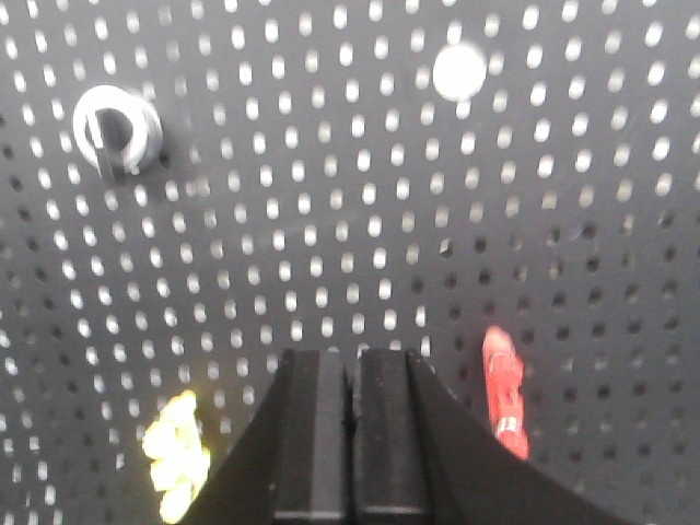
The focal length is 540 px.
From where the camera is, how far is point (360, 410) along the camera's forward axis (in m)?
0.092

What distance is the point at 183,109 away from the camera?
0.846 feet

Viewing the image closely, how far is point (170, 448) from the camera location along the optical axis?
0.268 meters

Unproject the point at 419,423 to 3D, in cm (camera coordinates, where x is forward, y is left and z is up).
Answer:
(8.8, -1.1, -2.9)

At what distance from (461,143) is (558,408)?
13.8 cm

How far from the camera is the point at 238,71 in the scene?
251 mm

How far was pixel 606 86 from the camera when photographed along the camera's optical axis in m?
0.234

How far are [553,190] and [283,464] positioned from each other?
204 millimetres

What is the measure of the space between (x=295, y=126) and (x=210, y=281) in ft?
0.295

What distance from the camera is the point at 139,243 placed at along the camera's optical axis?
0.905 feet

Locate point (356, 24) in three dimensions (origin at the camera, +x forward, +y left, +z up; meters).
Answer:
(0.240, -0.003, 0.097)

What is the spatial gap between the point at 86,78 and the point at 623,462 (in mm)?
320

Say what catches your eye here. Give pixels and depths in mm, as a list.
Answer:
- toggle switch (116, 130): 253 mm

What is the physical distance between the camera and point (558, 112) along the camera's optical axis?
9.36 inches

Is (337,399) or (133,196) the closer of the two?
(337,399)

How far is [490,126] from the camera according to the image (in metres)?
0.242

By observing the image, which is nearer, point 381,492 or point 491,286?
point 381,492

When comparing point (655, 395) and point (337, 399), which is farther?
point (655, 395)
